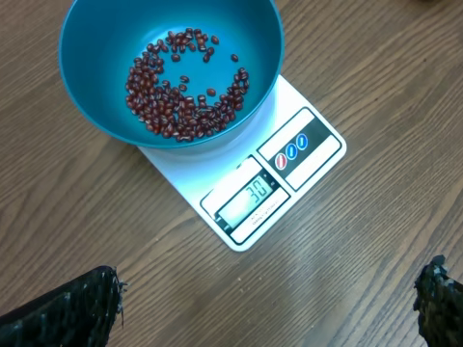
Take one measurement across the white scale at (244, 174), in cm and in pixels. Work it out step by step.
True size: about 15.1 cm
Edge pixels: (189, 202), (304, 98)
Apparent size = sqrt((304 - 189)^2 + (202 - 98)^2) = 155 px
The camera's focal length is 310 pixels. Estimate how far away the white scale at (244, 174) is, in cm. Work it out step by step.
Distance from the camera = focal length * true size / apparent size = 310 * 15.1 / 155 = 30.2 cm
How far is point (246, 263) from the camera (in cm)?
30.0
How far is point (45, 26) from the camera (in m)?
0.347
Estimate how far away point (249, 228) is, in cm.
29.1
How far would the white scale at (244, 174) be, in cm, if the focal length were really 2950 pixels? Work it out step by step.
Distance from the camera = focal length * true size / apparent size = 2950 * 15.1 / 155 = 287.4 cm
